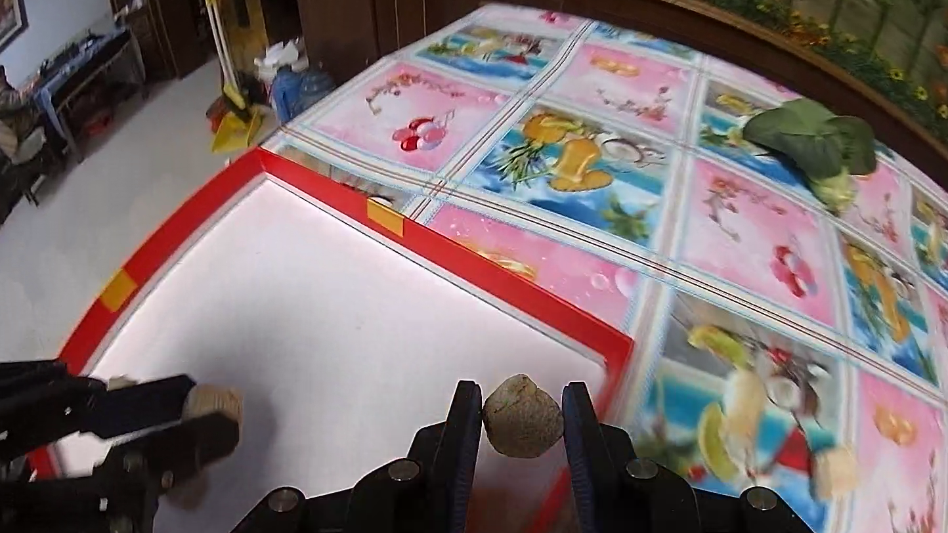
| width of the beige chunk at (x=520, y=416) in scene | 24 millimeters |
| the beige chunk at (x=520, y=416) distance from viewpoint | 114 millimeters |
